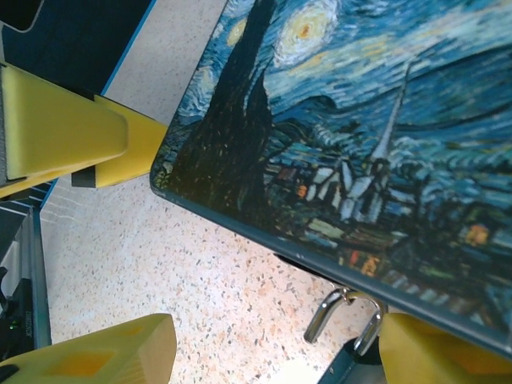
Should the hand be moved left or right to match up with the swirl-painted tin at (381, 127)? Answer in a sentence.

In the photo, the swirl-painted tin at (381, 127) is found to the right of the gripper.

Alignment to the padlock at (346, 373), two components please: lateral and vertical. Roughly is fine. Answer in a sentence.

The in-plane displacement between the gripper axis and the padlock at (346, 373) amounts to 2 centimeters to the right and 3 centimeters down.

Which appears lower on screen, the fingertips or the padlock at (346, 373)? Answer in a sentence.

In the 2D image, the padlock at (346, 373) appears lower than the fingertips.

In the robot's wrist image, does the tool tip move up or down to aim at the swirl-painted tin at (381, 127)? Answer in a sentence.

To point straight at the swirl-painted tin at (381, 127), the robot's hand shifts in its camera picture up.

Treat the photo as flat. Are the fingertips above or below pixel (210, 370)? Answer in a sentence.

The fingertips appear above pixel (210, 370) in the photo.

